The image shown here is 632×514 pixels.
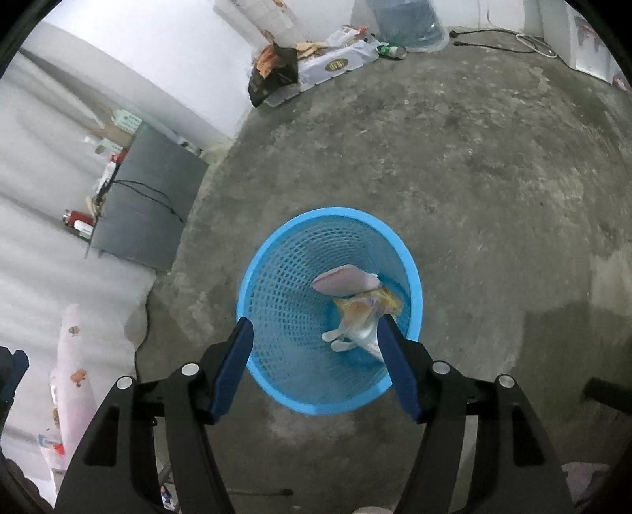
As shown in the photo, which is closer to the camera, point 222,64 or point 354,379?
point 354,379

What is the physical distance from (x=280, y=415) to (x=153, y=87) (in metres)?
1.205

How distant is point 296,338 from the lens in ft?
1.269

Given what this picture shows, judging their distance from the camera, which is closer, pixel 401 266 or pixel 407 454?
pixel 401 266

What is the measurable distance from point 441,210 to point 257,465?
74.9 cm

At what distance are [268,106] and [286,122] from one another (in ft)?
0.795

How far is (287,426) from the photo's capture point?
1.506ft

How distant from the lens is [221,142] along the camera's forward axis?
1006 millimetres

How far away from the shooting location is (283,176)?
699mm

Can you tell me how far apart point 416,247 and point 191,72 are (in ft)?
3.651

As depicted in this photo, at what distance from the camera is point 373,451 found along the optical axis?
1.156ft

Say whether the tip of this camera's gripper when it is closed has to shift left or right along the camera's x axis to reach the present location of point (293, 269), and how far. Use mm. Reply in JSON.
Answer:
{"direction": "left", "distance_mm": 35}

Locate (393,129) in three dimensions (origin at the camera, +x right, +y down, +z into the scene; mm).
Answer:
(200, -341, 540)

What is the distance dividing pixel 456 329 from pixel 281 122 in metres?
0.871

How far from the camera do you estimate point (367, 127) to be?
587mm

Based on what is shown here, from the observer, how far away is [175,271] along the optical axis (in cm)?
90.2

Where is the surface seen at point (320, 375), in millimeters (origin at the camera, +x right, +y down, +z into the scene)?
(7, 171, 338)

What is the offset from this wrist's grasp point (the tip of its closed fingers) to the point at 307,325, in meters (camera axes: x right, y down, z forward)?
(-0.014, 0.076, 0.292)

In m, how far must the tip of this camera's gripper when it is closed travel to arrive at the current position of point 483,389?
0.089

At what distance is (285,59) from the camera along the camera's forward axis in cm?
66.3

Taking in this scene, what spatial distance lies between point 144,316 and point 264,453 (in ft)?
2.834

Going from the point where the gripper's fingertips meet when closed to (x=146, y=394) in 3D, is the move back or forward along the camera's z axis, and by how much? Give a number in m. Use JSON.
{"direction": "back", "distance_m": 0.065}

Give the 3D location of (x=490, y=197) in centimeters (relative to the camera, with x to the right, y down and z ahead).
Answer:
(34.2, -12.5, 37.5)

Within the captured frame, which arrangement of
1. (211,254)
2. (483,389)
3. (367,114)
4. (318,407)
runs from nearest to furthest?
(483,389), (318,407), (367,114), (211,254)

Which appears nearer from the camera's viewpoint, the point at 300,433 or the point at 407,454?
the point at 407,454

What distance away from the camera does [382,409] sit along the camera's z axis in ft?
1.235

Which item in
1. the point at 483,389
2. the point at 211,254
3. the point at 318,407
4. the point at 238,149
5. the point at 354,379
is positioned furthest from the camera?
the point at 238,149
